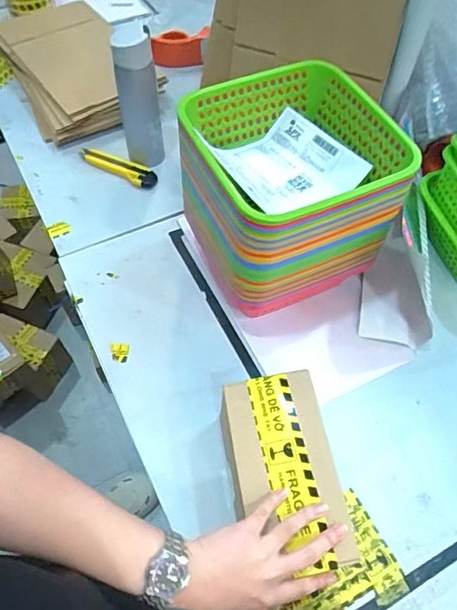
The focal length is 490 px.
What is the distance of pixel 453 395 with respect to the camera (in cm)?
66.2

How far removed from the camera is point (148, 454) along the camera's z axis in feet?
2.00

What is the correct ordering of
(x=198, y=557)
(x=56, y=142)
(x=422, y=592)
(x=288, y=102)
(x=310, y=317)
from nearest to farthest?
(x=198, y=557) < (x=422, y=592) < (x=288, y=102) < (x=310, y=317) < (x=56, y=142)

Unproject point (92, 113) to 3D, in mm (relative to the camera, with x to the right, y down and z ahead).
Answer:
(-244, -343, 873)

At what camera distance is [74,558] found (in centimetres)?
35.6

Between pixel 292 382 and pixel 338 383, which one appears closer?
pixel 292 382

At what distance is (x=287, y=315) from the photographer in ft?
2.34

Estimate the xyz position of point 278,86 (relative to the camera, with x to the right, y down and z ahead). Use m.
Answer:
(0.065, -0.280, 0.625)

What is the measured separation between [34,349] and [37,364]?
0.05 m

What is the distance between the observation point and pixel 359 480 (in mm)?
603

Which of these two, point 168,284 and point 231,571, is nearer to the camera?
point 231,571

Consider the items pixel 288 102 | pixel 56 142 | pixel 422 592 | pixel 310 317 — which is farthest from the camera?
pixel 56 142

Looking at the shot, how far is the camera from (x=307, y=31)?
28.98 inches

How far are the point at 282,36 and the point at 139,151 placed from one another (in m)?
0.30

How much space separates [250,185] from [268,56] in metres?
0.30

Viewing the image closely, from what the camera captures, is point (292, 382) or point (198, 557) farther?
point (292, 382)

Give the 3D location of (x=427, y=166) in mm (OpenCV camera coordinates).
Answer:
(329, -229, 804)

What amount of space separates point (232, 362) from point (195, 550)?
0.30m

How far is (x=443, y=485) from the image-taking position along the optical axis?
1.973 feet

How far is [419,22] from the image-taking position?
2.006 feet

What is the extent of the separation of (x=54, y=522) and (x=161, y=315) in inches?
15.60

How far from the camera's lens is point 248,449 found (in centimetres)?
51.4

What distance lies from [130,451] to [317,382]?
91.9cm
